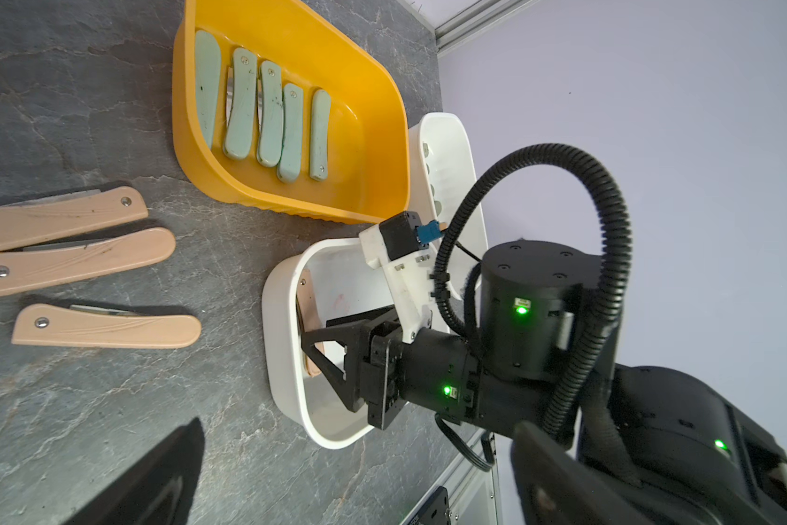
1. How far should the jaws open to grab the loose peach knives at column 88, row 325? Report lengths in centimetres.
2.1
